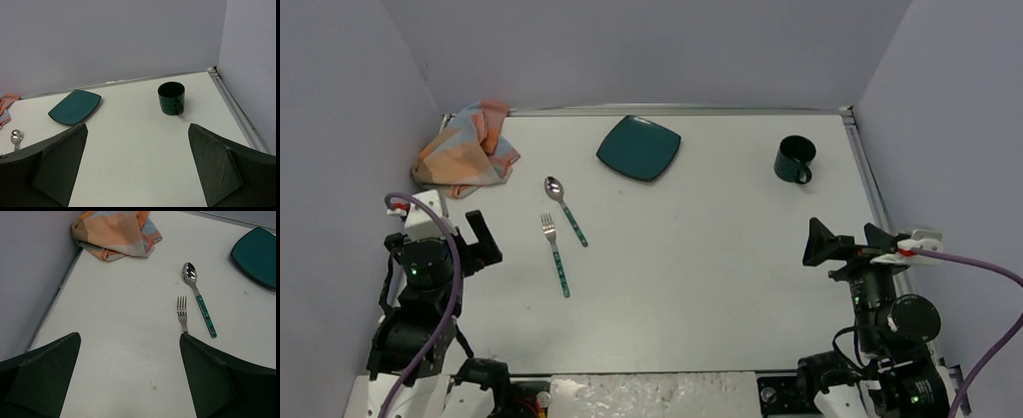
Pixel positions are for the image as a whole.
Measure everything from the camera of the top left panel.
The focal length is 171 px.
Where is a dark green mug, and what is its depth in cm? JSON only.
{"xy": [171, 98], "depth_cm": 53.1}
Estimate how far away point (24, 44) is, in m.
0.70
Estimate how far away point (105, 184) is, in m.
0.45
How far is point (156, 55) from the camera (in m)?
0.74
